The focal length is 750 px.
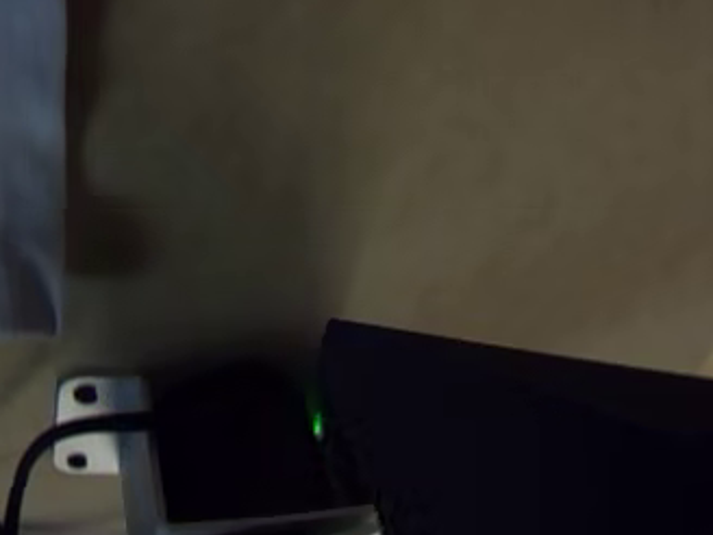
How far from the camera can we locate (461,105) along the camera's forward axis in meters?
0.196

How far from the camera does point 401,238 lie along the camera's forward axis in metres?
0.221

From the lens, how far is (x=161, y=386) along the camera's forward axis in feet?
0.757

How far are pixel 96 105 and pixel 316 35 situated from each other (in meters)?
0.053

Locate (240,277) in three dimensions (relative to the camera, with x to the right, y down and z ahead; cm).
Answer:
(-3.3, 0.3, 20.9)

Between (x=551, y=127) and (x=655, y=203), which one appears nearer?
(x=551, y=127)

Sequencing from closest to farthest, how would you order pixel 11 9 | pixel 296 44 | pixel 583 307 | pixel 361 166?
pixel 11 9 < pixel 296 44 < pixel 361 166 < pixel 583 307

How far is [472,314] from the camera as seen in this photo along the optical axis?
25.9 cm

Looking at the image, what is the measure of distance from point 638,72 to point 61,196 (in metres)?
0.169

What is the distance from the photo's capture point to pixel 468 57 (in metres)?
0.186

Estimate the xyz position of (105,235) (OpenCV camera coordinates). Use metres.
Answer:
(-0.064, -0.008, 0.183)

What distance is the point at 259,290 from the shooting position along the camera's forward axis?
0.215 meters

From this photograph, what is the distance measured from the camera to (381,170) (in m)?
0.200

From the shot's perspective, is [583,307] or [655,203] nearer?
[655,203]

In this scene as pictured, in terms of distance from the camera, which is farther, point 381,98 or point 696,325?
point 696,325

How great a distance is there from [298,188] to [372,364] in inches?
3.93

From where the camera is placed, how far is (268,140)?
18.1 centimetres

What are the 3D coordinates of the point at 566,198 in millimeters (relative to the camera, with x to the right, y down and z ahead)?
(69, -19, 237)

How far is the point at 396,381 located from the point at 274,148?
101 millimetres

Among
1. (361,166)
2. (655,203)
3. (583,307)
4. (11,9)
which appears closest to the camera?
(11,9)

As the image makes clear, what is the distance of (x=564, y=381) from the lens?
74mm
